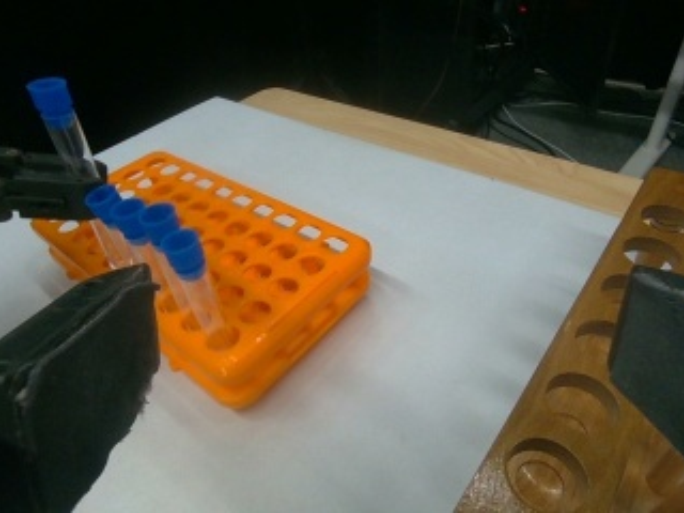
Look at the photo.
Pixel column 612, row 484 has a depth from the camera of 0.136 m.
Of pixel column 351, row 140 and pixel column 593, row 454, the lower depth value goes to pixel column 593, row 454.
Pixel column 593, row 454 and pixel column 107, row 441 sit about 0.137 m from each other.
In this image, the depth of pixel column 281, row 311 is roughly 0.250 m.
